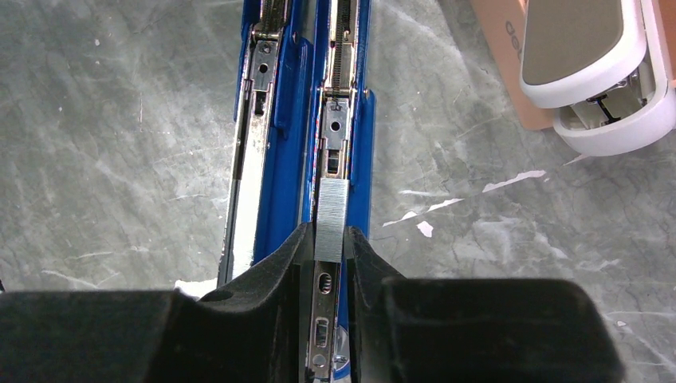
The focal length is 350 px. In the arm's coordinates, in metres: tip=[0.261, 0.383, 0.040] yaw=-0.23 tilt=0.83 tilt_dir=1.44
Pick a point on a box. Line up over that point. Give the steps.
Box: at (508, 44)
Spot straight below the gripper: (330, 233)
Error right in the image ≈ 0.076 m
Error up in the image ≈ 0.080 m
Image right, in the arm's axes = (cos(yaw), sin(yaw)) = (cos(-0.23), sin(-0.23)) = (0.974, -0.228)
Image up, in the arm's axes = (-sin(yaw), cos(yaw)) = (0.228, 0.974)
Move = error right * image right + error up * image up = 0.076 * (0.974, -0.228) + 0.080 * (0.228, 0.974) = (0.092, 0.061) m
Target = tip + move = (0.261, 0.383) + (0.092, 0.061) = (0.353, 0.444) m
Length of the move = sqrt(0.092^2 + 0.061^2) = 0.110 m
Lined up before moving (within 0.02 m)? 0.110 >= 0.02, so no
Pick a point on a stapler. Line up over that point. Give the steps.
Stapler: at (595, 76)
Spot straight below the gripper: (330, 233)
Error right in the image ≈ 0.075 m
Error up in the image ≈ 0.051 m
Image right, in the arm's axes = (cos(yaw), sin(yaw)) = (cos(-0.23), sin(-0.23)) = (0.974, -0.228)
Image up, in the arm's axes = (-sin(yaw), cos(yaw)) = (0.228, 0.974)
Move = error right * image right + error up * image up = 0.075 * (0.974, -0.228) + 0.051 * (0.228, 0.974) = (0.085, 0.033) m
Target = tip + move = (0.261, 0.383) + (0.085, 0.033) = (0.346, 0.416) m
Length of the move = sqrt(0.085^2 + 0.033^2) = 0.091 m
Lined up before moving (within 0.02 m)? 0.091 >= 0.02, so no
